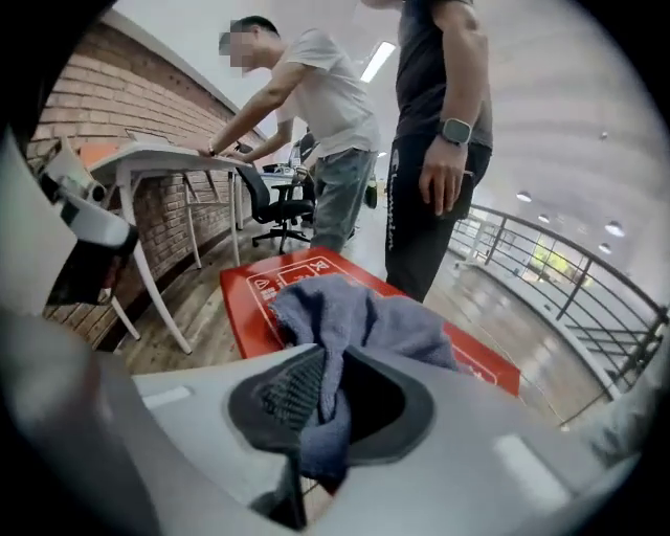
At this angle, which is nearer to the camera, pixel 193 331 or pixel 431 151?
pixel 431 151

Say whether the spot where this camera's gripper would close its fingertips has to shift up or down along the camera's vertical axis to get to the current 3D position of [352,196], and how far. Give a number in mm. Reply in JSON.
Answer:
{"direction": "up", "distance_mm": 358}

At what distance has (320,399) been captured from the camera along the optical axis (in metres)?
0.087

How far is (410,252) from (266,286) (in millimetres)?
358

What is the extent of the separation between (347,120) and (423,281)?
2.136 ft

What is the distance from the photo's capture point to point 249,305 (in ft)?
0.544

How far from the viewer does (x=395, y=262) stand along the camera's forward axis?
437 mm

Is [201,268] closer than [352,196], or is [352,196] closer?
[352,196]

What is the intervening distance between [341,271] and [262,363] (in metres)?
0.184

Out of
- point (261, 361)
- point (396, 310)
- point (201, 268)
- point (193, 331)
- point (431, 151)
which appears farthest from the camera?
point (201, 268)

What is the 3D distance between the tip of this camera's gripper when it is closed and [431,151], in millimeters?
354

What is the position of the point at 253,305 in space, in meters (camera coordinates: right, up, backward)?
(-0.091, -0.044, -0.166)

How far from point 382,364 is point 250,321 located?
133 millimetres

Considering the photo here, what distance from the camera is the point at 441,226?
0.337 meters

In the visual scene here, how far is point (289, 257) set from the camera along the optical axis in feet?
0.874

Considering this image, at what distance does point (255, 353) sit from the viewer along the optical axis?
118 millimetres

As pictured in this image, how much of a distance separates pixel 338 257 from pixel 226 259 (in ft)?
4.669

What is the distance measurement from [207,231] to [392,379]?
73.08 inches

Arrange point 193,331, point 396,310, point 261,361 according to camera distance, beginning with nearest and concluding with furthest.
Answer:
point 261,361, point 396,310, point 193,331

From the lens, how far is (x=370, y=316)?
13.0 cm

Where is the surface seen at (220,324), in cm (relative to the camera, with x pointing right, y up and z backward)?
(-60.7, -30.8, -71.2)

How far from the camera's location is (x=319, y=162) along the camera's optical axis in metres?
0.671

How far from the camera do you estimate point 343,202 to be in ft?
2.132

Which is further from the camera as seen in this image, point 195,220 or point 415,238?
point 195,220

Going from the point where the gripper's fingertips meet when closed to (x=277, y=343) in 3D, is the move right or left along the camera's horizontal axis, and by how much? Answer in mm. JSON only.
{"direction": "left", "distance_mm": 45}

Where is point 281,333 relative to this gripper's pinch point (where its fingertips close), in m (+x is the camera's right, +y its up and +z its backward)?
(-0.043, -0.011, -0.034)

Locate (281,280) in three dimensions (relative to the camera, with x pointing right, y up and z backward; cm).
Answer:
(-7.2, -1.8, -21.0)
